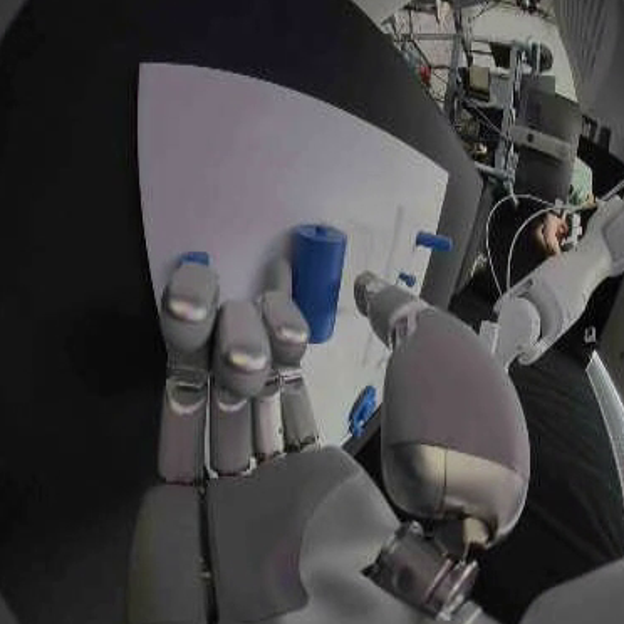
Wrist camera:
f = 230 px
Work out how far the spot at (326, 280) is from the camera's viewpoint. Answer in cm. A rough figure will do.
Answer: 13
Between the spot at (321, 89) and the spot at (379, 386), how far is it (cm)? A rough figure will do.
Answer: 38
How much distance separates the camera from the blue cylinder at (317, 275) (cm)? A rough figure will do.
Answer: 13
